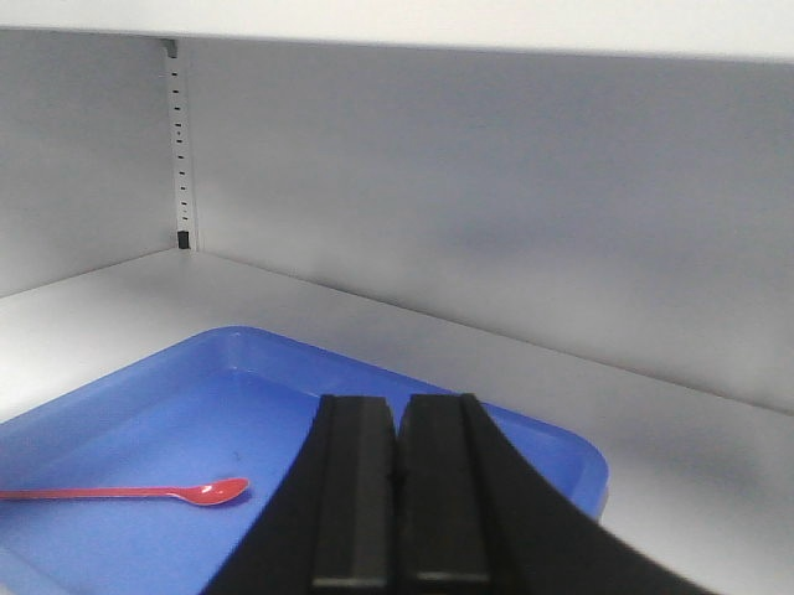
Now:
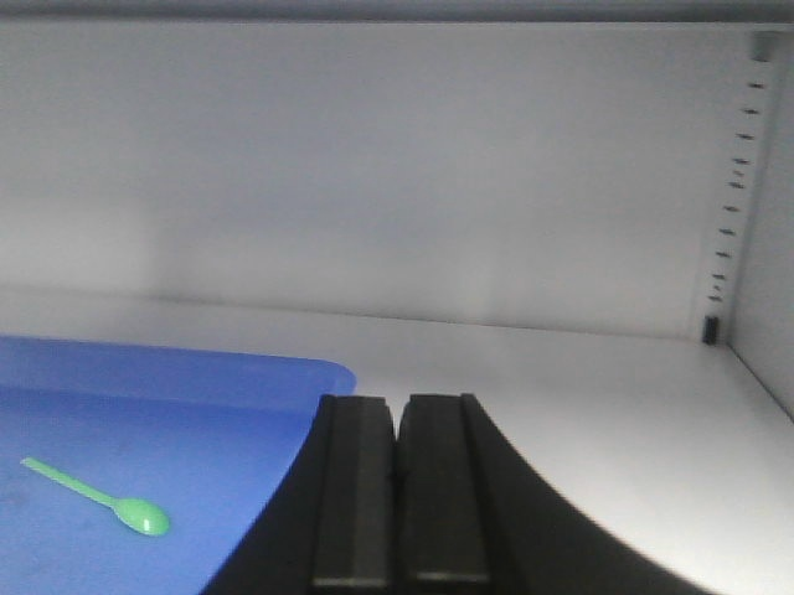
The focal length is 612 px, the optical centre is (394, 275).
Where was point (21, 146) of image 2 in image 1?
[289, 158]
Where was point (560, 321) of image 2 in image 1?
out of view
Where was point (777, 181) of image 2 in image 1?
out of view
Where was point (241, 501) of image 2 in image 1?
hidden
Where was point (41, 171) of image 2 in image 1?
[303, 182]
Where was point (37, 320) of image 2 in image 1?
[286, 320]
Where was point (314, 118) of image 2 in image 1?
[568, 157]
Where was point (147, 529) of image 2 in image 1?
hidden
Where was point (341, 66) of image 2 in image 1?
[608, 105]
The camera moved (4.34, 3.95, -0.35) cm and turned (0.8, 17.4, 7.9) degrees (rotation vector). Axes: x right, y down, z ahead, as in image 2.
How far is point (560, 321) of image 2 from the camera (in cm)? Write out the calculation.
Same point in image 1: out of view, so can't triangulate
Depth: about 58.0 cm
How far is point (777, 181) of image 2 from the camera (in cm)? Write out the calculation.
Same point in image 1: out of view, so can't triangulate
Depth: about 49.5 cm
